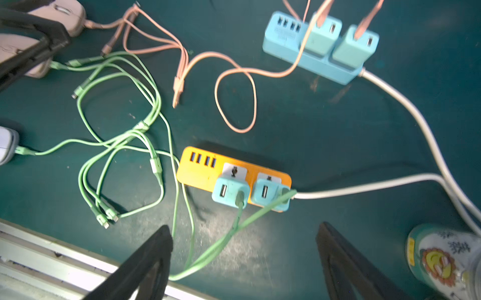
**Determine the left-right offset of the orange strip seen at <200, 169> from the fingertips. Answer in centimetres.**
left by 5.8 centimetres

**If the end effector travels 30 centimetres straight along where it's pointed, does it stop short of the orange strip seen at <200, 169>? (Y/N)**
N

